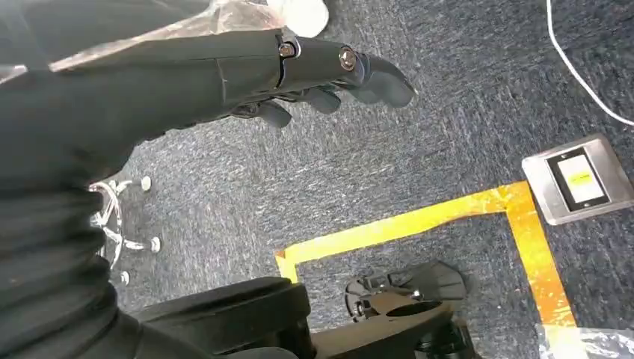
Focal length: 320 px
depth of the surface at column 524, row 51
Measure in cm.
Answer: 51.6 cm
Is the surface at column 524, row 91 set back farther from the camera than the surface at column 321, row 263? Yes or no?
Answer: no
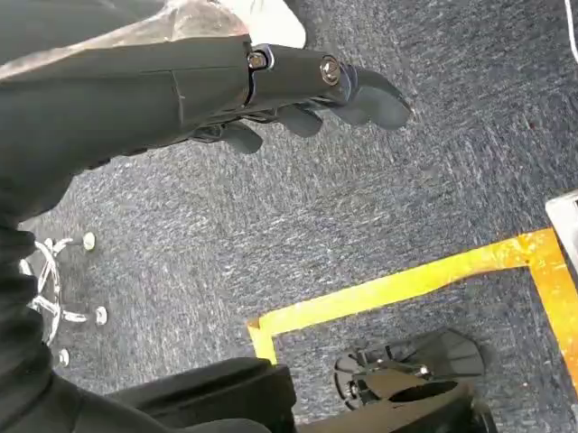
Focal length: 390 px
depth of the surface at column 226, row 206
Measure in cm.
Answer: 78.5 cm
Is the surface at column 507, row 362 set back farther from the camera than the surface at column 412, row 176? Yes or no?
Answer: no
